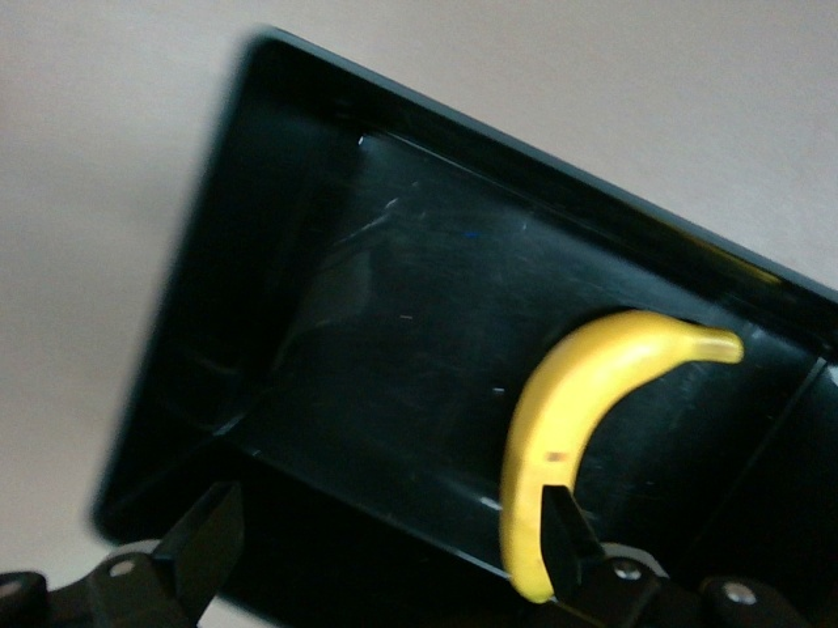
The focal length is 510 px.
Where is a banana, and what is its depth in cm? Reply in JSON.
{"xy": [623, 349], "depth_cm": 25.2}
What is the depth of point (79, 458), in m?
0.35
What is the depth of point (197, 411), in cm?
28.9
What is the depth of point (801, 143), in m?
0.26
